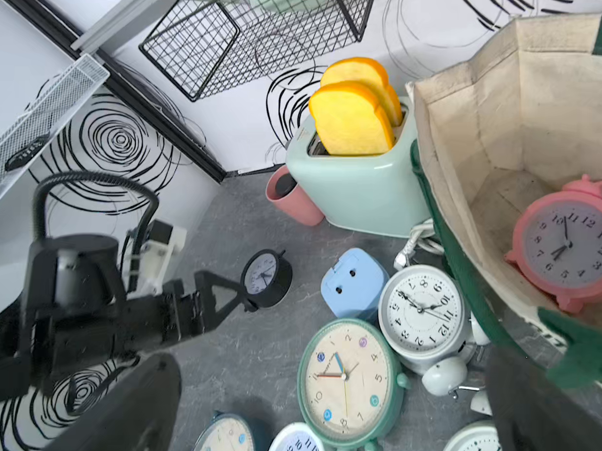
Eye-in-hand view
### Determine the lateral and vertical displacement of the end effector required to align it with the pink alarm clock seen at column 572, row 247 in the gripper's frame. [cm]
Right: 25.4 cm / down: 12.8 cm

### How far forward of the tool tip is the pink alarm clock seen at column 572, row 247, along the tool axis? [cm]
22.0 cm

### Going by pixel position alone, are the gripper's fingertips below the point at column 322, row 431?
No

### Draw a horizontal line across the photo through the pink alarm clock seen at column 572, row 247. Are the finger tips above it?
No

